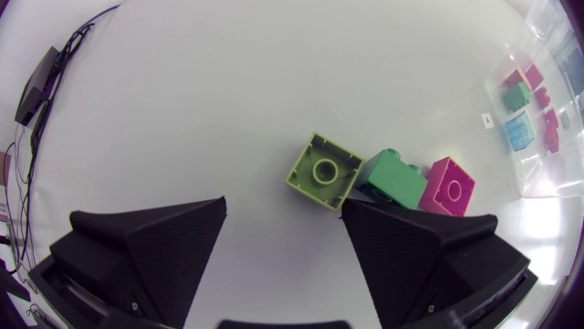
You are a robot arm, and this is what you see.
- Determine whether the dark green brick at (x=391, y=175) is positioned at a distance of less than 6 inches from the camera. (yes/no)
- Yes.
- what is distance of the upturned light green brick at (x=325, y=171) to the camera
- 4.3 inches.
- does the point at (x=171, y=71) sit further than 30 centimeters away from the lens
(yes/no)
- No.
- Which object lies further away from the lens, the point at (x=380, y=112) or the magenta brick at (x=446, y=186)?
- The point at (x=380, y=112).
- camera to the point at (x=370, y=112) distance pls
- 5.3 inches.
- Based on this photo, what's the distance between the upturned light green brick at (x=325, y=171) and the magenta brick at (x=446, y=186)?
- 3.1 inches.
